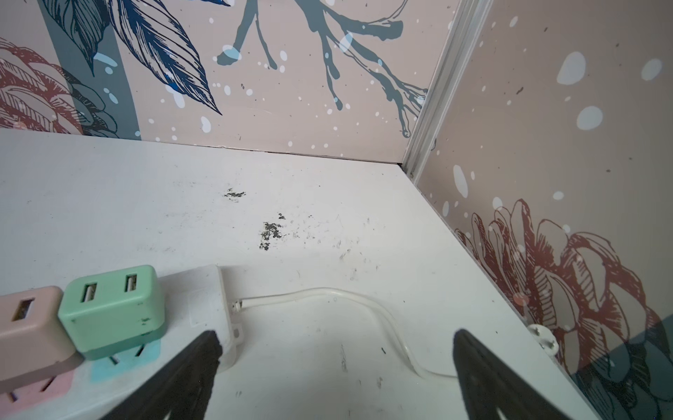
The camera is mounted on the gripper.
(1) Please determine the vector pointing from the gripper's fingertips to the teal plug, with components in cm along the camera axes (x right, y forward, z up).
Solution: (-12.2, 3.5, -0.3)
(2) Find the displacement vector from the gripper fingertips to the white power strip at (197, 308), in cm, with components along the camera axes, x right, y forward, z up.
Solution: (-10.7, 9.0, -2.4)
